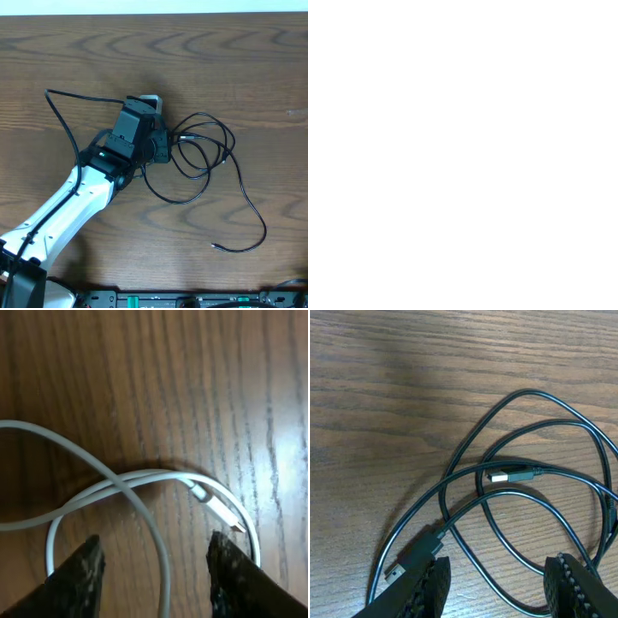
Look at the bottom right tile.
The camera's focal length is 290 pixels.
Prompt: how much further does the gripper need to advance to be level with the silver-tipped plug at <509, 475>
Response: About 11.4 cm.

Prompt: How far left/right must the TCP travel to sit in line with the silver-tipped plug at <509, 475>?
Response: Right by 0.9 cm.

